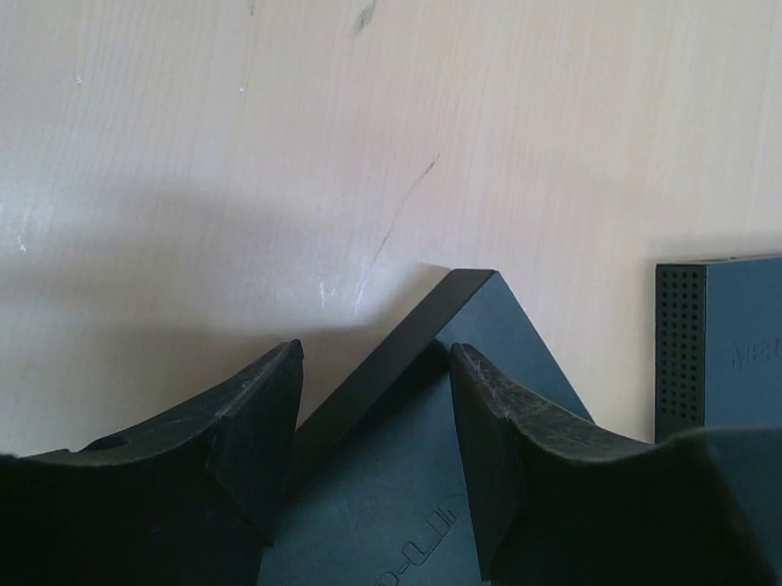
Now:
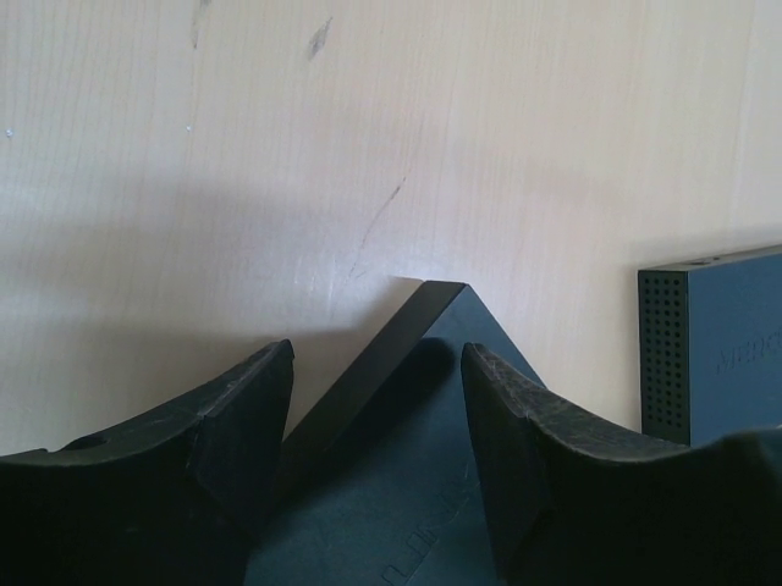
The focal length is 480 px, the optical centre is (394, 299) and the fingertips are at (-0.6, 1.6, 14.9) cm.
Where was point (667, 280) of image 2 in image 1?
[686, 273]
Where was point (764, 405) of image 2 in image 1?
[778, 406]
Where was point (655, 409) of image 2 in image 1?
[669, 402]
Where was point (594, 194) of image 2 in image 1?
[616, 189]
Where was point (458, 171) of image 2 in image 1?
[489, 155]
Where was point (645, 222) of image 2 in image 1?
[665, 218]
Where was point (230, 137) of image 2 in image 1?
[279, 101]
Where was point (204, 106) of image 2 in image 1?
[257, 71]
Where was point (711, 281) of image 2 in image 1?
[730, 277]
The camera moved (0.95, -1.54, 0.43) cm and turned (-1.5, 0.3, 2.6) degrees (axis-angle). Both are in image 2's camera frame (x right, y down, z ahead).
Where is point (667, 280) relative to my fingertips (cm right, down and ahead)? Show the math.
In image 1: (686, 273)
Lens distortion: small
Without the rotation = (686, 273) rotated by (1.5, -0.3, -2.6) degrees = (681, 247)
Parallax in y = 247 - 280 = -33 px
Pixels from centre = 247 - 299 = -52 px
Depth = (focal length * move down - pixels from centre * move ahead) / parallax = (480 * (-1.54) - (-52) * 0.43) / (-33) = (-739.2 - (-22.36)) / (-33) = -716.84 / (-33) = 21.7 cm
Right of the camera ~ 12.5 cm
Down from the camera ~ -0.9 cm
Offset = (right, down, depth) - fingertips = (12.5, -0.9, 21.7) - (-0.6, 1.6, 14.9) = (13.1, -2.5, 6.8) cm
If I closed now, would that point be between the fingertips? no
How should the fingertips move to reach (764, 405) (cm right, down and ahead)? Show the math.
In image 1: (778, 406)
Lens distortion: small
Without the rotation = (778, 406) rotated by (1.5, -0.3, -2.6) degrees = (776, 375)
Parallax in y = 375 - 405 = -30 px
Pixels from centre = 375 - 299 = 76 px
Depth = (focal length * move down - pixels from centre * move ahead) / parallax = (480 * (-1.54) - 76 * 0.43) / (-30) = (-739.2 - 32.68) / (-30) = -771.88 / (-30) = 25.7 cm
Right of the camera ~ 20.1 cm
Down from the camera ~ 5.8 cm
Offset = (right, down, depth) - fingertips = (20.1, 5.8, 25.7) - (-0.6, 1.6, 14.9) = (20.7, 4.2, 10.8) cm
If I closed now, would that point be between the fingertips? no
